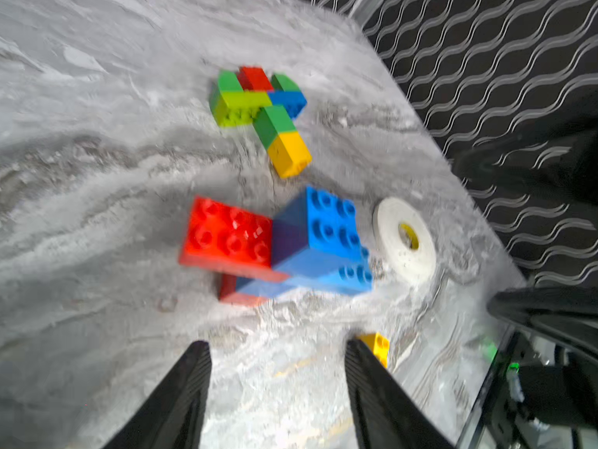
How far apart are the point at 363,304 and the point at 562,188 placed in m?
0.196

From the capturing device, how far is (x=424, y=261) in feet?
1.284

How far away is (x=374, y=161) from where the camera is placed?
1.472ft

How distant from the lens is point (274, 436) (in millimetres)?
207

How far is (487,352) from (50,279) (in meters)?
0.516

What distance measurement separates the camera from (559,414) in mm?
342

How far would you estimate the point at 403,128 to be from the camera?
0.564m

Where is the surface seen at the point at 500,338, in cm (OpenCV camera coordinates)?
(31.1, 16.4, 44.1)

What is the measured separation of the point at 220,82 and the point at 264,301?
22.0 cm

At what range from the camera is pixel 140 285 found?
191 millimetres

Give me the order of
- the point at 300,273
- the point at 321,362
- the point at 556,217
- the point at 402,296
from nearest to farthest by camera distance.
1. the point at 300,273
2. the point at 321,362
3. the point at 402,296
4. the point at 556,217

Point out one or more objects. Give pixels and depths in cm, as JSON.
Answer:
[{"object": "white tape roll", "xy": [403, 240], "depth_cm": 40.2}]

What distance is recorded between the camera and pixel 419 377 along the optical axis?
0.314 metres

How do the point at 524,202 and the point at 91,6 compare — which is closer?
the point at 91,6

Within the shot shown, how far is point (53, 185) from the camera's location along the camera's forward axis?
0.594 feet

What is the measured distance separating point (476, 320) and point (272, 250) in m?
0.412

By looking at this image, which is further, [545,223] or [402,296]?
[545,223]

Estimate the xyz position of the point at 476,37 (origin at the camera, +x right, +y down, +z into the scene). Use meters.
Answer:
(0.377, -0.373, 0.565)
